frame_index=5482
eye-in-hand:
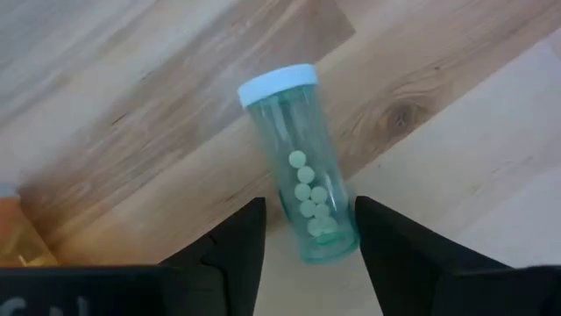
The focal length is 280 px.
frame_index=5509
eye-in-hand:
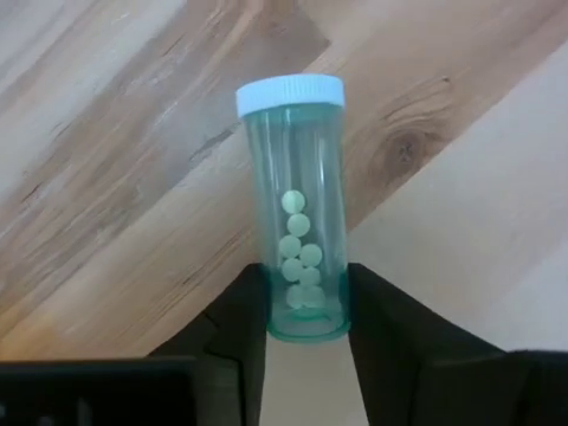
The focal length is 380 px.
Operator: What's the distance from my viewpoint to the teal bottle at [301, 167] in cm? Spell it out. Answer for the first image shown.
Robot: Ten centimetres.
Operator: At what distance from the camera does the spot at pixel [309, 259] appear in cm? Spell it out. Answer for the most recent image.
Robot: Nine centimetres.
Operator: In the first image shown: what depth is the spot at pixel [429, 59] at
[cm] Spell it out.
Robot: Eleven centimetres.
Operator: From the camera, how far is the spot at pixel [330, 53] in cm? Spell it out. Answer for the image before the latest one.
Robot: Eleven centimetres.
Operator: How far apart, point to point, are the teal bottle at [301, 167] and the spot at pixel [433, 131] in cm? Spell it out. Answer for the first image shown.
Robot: Six centimetres.
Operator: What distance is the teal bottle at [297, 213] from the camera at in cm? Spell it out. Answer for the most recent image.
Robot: Nine centimetres.
